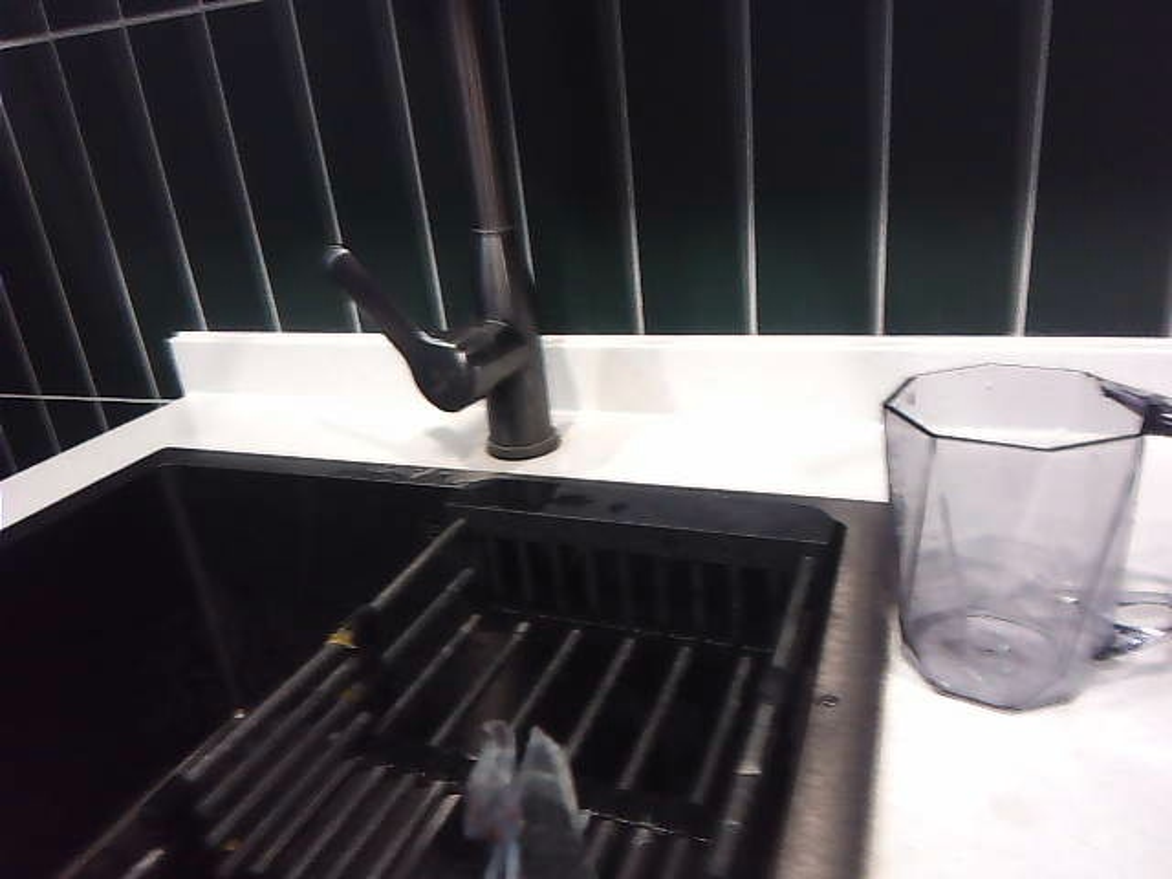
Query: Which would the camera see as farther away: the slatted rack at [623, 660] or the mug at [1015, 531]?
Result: slatted rack
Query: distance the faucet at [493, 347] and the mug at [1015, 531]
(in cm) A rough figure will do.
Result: 31
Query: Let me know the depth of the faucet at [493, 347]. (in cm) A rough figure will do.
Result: 48
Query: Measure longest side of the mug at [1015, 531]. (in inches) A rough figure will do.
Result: 5
